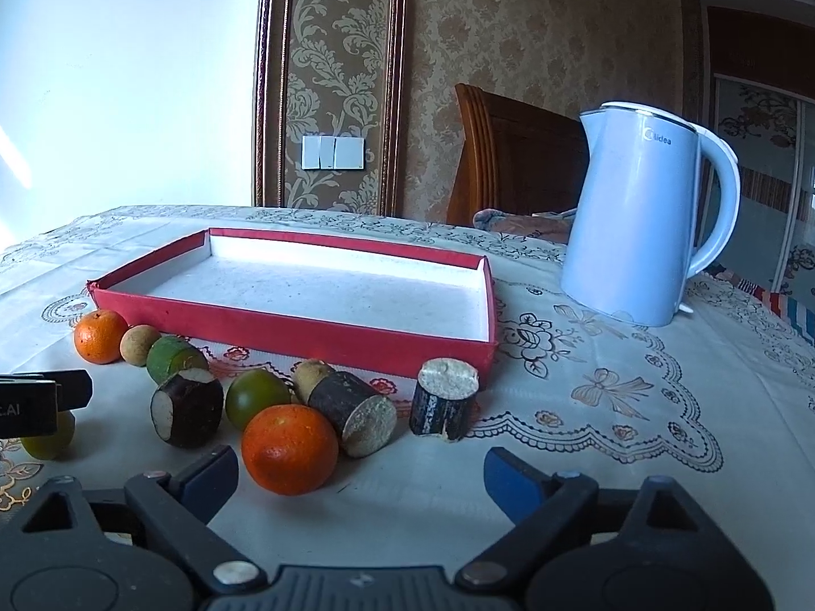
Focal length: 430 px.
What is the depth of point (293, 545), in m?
0.156
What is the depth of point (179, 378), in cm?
18.9
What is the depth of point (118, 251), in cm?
50.7
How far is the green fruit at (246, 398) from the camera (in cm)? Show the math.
True size: about 3.3 cm
Edge pixels: (226, 411), (281, 379)
Apparent size = sqrt((281 - 226)^2 + (411 - 379)^2) = 64 px
Depth = focal length * true size / apparent size = 430 * 3.3 / 64 = 22.2 cm
